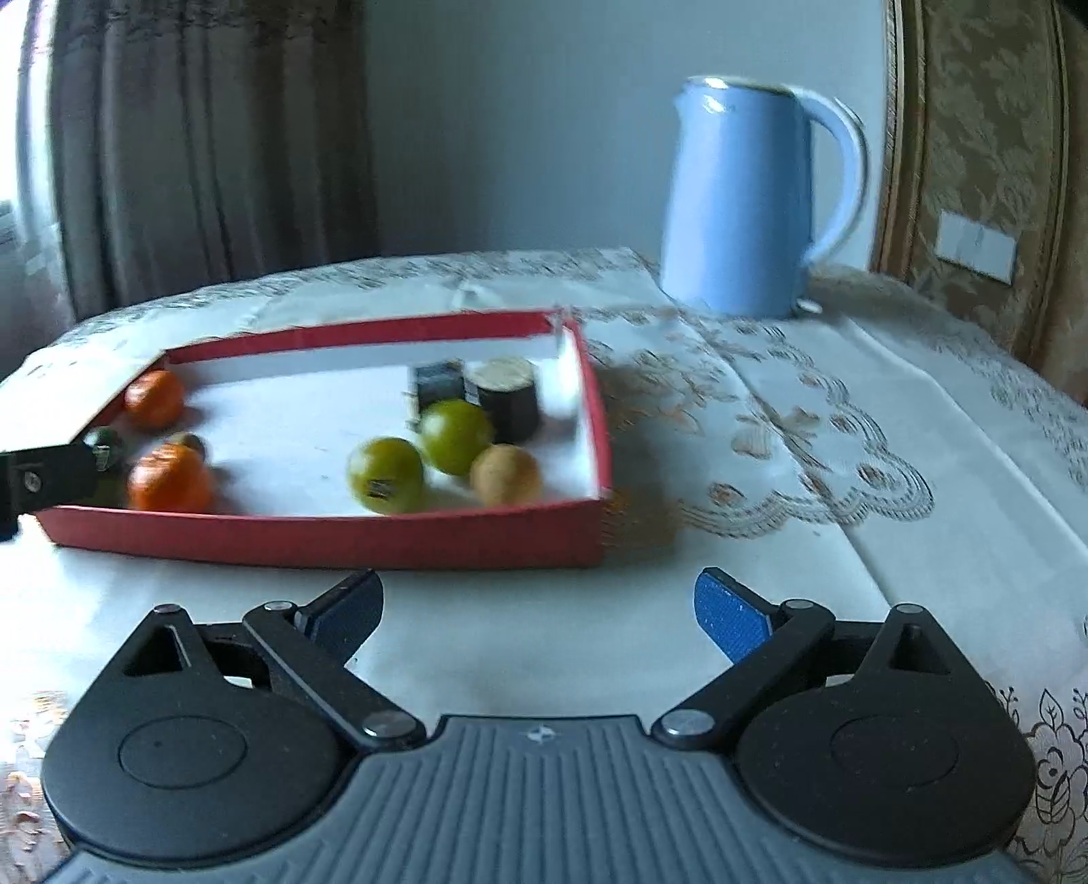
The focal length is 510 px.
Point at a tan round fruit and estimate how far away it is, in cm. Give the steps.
Location: (504, 477)
Endpoints: (470, 476), (540, 473)
Apparent size = √((540 − 470)² + (476 − 473)²) = 70 px
Physical size ≈ 2.9 cm
Depth = focal length × physical size / apparent size = 510 × 2.9 / 70 = 21.1 cm
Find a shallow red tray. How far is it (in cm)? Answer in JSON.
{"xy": [553, 532], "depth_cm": 18.2}
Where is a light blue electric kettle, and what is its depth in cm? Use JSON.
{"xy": [738, 249], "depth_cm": 41.1}
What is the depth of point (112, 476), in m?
0.206
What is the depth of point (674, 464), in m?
0.253
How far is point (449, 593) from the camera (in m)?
0.185
